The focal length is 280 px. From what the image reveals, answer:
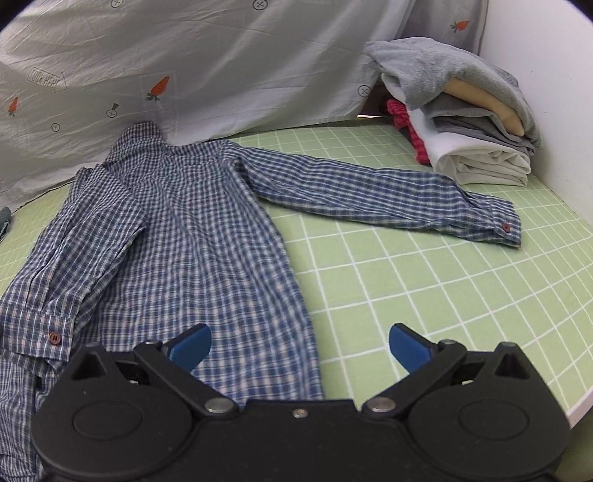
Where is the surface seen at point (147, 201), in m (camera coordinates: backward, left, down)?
(-0.372, 0.239, -0.085)

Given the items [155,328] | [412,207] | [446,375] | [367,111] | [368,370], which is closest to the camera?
[446,375]

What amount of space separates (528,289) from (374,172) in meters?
0.255

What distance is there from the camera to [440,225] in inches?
11.49

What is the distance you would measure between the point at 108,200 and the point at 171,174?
134 mm

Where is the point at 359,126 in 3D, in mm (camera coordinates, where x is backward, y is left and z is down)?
(-558, -126, -289)

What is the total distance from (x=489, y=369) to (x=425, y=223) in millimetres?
261

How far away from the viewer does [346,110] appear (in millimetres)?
536

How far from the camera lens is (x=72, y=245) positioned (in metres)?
0.279

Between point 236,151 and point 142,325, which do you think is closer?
point 142,325

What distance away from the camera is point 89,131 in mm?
479

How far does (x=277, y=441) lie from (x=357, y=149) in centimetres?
49.6

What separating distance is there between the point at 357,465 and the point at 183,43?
0.627m

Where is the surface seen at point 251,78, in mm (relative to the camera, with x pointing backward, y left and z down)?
(-482, 106, -371)

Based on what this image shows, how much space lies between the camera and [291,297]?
22.6 cm

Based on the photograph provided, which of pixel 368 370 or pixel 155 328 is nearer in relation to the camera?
pixel 368 370

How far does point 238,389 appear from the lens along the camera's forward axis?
18.2 centimetres

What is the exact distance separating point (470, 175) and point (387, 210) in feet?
0.648

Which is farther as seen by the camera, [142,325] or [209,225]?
[209,225]

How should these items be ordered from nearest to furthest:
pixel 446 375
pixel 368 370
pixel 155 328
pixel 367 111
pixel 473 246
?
pixel 446 375 < pixel 368 370 < pixel 155 328 < pixel 473 246 < pixel 367 111

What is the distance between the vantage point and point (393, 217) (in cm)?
30.5

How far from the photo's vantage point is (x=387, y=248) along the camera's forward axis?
286mm

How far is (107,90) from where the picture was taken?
407 mm
